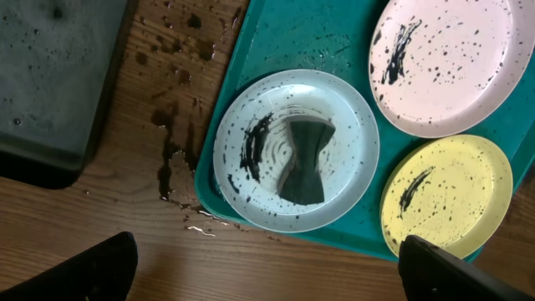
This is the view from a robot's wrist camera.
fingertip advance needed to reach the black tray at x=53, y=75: 19 cm.
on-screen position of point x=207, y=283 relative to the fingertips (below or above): Below.
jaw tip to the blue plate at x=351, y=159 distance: 25 cm.
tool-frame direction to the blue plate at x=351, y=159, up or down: Down.
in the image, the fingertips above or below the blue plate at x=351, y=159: Below.
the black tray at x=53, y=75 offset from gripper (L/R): Left 20 cm.
